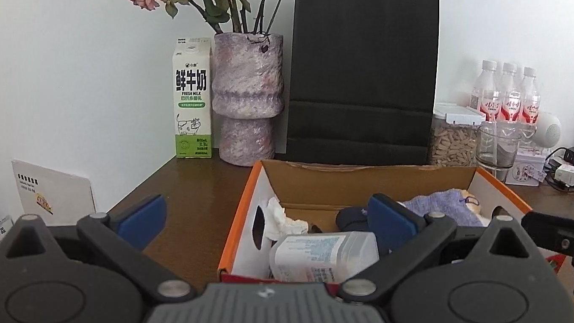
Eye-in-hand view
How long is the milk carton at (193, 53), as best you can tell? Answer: 23.4 centimetres
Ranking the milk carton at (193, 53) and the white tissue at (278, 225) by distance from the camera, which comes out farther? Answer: the milk carton
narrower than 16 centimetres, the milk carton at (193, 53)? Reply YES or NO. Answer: YES
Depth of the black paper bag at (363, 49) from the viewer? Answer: 50.7 centimetres
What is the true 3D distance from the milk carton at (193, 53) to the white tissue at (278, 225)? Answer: 36.7 centimetres
